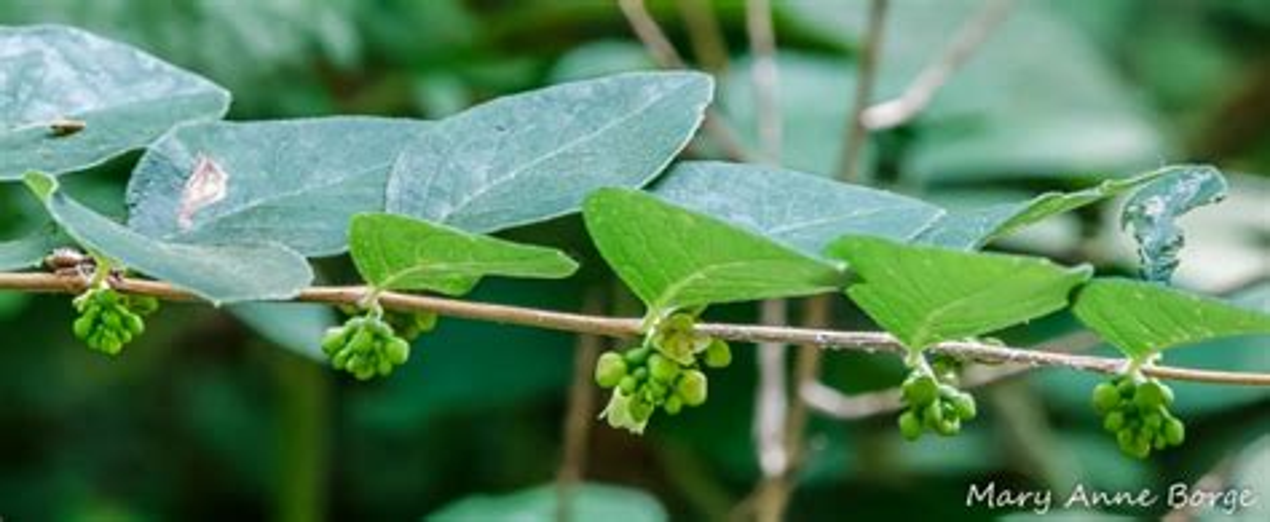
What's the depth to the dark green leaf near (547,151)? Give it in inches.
Depth: 13.7 in.
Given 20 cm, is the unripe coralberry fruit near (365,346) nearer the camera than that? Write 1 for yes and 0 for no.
0
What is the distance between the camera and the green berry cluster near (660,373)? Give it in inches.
13.6 in from the camera.
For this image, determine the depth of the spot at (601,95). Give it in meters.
It's 0.348 m away.
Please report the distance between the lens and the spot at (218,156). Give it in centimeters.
It's 36.1 cm away.
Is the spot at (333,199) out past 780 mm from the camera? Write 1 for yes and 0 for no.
0
